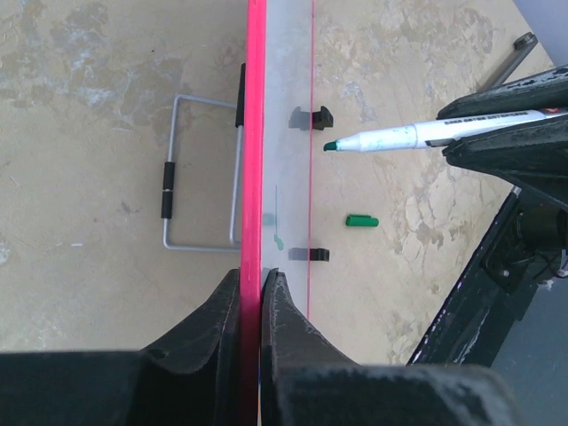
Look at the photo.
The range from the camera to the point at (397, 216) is 483 mm.
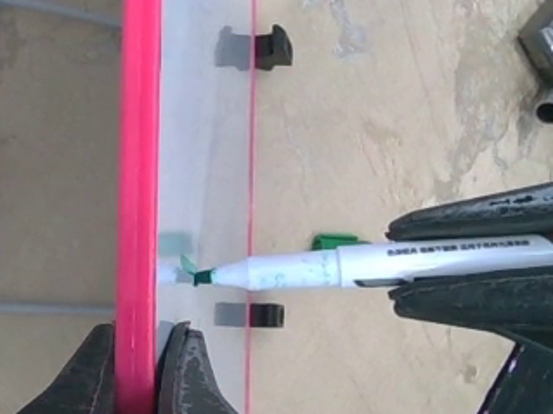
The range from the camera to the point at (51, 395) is 102 mm.
